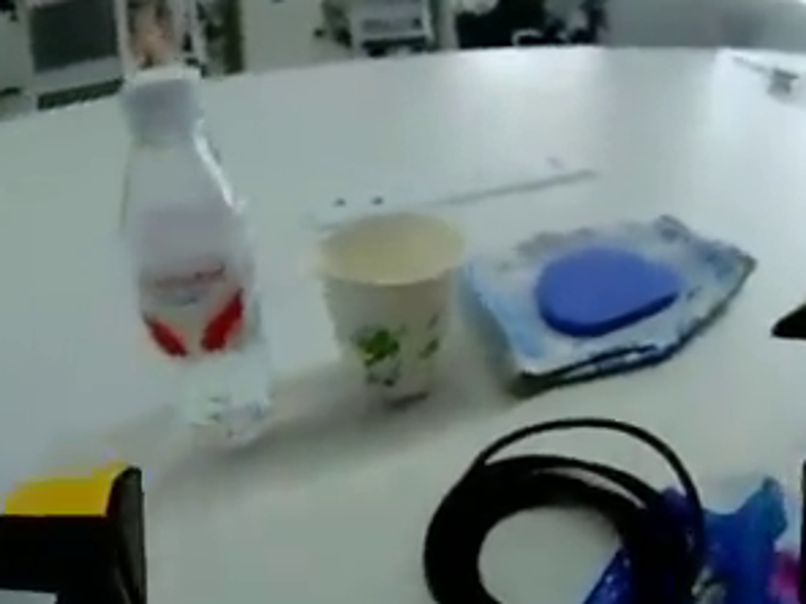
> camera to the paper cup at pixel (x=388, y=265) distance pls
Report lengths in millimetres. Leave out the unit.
287
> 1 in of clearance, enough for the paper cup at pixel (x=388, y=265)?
no
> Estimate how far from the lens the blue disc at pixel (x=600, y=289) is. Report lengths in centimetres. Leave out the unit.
37.2
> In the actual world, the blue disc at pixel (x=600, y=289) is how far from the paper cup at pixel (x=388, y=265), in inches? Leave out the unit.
6.1
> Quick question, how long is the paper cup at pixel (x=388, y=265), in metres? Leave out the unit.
0.098
